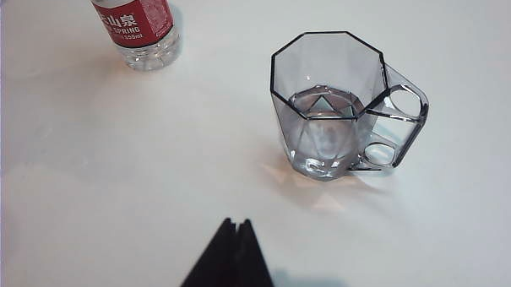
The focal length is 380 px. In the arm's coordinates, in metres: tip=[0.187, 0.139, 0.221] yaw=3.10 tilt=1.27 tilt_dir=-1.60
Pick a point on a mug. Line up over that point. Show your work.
Mug: at (329, 104)
Where the gripper would land: below the picture
Gap right in the picture ≈ 0.049 m
Gap up in the picture ≈ 0.174 m
Picture right, in the arm's axes = (cos(yaw), sin(yaw)) = (cos(3.10), sin(3.10)) = (-0.999, 0.042)
Picture up, in the arm's axes = (-sin(yaw), cos(yaw)) = (-0.042, -0.999)
Move = gap right · picture right + gap up · picture up = 0.049 · (-0.999, 0.042) + 0.174 · (-0.042, -0.999) = (-0.056, -0.172) m
Goal = tip + move = (0.187, 0.139) + (-0.056, -0.172) = (0.131, -0.033) m
Length of the move = √((-0.056)² + (-0.172)²) = 0.181 m
Lined up to begin with (within 0.02 m)? 0.181 ≥ 0.02, so no
